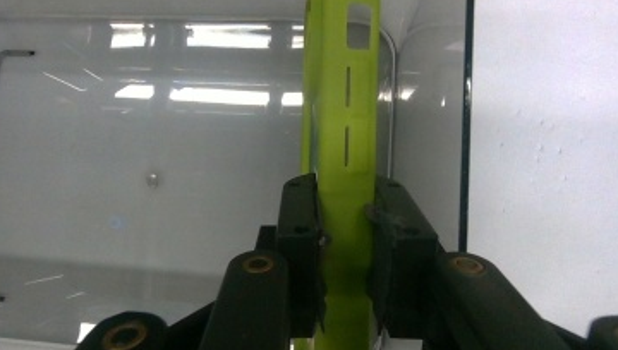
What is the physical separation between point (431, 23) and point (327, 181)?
131 mm

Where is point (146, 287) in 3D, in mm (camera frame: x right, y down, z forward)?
(-78, 54, 176)

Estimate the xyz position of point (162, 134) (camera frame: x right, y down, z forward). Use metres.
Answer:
(-0.072, -0.020, 0.183)

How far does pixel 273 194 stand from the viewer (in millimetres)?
176

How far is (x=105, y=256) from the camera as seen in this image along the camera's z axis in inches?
7.04

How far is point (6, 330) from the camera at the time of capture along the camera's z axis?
17.9 centimetres

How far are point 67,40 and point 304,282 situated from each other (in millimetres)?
194

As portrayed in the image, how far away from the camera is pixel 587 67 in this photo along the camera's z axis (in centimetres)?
17.3

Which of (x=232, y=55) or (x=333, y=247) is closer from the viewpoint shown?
(x=333, y=247)

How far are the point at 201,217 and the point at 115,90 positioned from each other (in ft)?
0.26

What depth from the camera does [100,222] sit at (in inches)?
7.12

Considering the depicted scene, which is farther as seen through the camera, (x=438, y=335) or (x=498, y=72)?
(x=498, y=72)

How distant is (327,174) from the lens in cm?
8.6

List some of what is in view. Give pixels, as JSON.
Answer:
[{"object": "clear bin", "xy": [114, 93]}]

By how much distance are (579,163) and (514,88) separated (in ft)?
0.15

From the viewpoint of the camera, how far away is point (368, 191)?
8.6 centimetres

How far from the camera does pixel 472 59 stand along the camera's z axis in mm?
176

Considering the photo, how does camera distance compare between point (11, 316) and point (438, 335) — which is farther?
point (11, 316)
